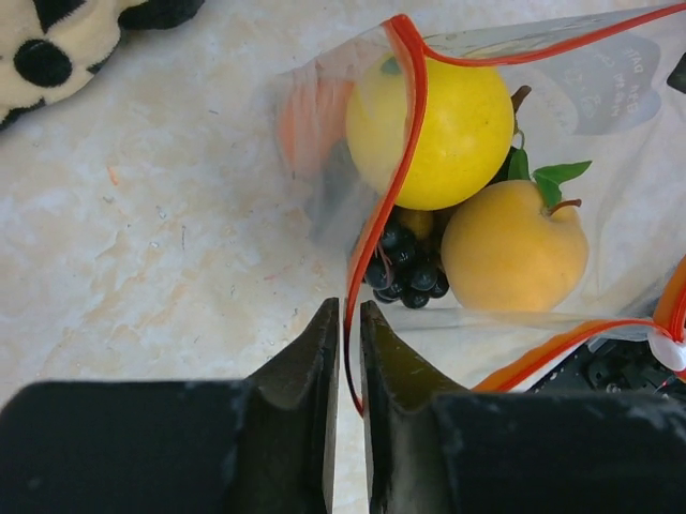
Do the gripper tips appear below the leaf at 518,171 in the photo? yes
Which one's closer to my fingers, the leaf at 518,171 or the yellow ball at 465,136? the yellow ball
